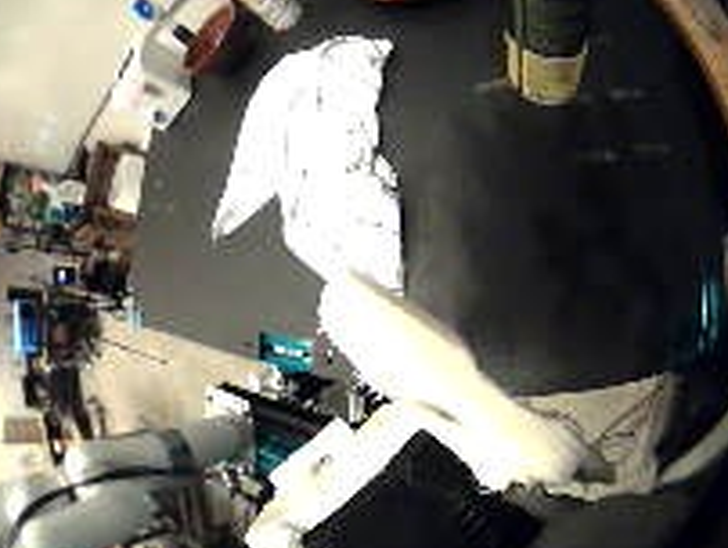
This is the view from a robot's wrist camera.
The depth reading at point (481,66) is 261 millimetres.
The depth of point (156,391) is 1985 millimetres.
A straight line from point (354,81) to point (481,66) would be 155 millimetres long.
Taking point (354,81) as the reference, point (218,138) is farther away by 174 millimetres.
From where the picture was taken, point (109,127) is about 866 millimetres away.
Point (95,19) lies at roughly 323 millimetres from the camera.
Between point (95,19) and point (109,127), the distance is 733 millimetres.
